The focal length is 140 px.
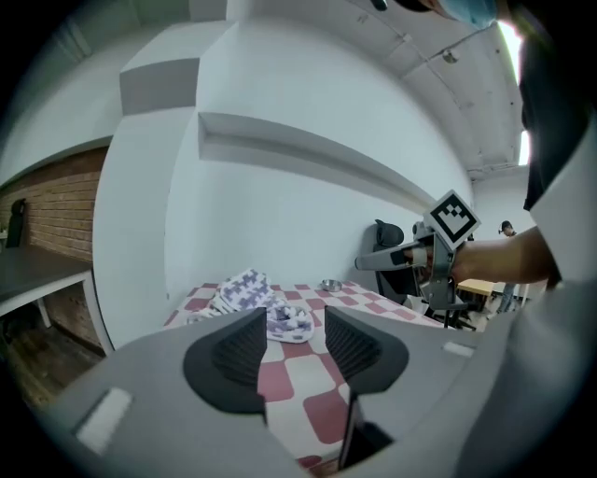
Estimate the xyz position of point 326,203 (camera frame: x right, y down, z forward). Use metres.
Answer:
(0.162, -0.206, 0.770)

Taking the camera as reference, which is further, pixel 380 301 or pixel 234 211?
pixel 234 211

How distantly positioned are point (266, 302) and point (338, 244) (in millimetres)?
557

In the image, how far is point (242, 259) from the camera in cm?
63.8

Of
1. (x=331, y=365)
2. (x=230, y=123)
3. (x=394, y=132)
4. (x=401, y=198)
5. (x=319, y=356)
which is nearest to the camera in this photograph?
(x=331, y=365)

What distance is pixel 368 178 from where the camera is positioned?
0.870 metres

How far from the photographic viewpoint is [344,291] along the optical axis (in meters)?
0.627

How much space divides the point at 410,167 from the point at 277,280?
3.918ft

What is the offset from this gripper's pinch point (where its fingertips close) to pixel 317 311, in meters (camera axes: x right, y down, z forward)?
(0.057, 0.188, 0.330)

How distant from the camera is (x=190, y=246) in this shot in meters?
0.556

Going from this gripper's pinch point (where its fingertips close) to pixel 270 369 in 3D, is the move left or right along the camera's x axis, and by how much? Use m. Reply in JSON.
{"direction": "left", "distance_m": 0.060}

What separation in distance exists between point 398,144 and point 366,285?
3.382ft

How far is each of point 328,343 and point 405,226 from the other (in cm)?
132.4

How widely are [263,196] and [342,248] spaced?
539 mm

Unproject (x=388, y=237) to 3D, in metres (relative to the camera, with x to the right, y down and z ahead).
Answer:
(0.563, -0.012, 0.789)

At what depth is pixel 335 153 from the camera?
68.7 cm

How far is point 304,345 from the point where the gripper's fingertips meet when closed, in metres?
0.254

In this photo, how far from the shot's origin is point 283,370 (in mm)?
203

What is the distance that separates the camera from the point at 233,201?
1.998ft

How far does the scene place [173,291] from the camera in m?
0.418

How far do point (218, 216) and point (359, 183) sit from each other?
0.849 meters

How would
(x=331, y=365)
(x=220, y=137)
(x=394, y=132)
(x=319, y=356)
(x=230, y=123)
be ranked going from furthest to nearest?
(x=394, y=132), (x=220, y=137), (x=230, y=123), (x=319, y=356), (x=331, y=365)

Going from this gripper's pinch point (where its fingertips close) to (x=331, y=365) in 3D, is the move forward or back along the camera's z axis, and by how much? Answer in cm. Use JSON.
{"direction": "forward", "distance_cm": 11.0}

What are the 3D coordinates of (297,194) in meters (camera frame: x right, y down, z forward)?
(-0.006, -0.233, 0.709)

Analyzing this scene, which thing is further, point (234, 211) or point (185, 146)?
point (234, 211)

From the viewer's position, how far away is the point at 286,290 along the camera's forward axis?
1.940ft

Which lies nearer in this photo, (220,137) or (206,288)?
(206,288)
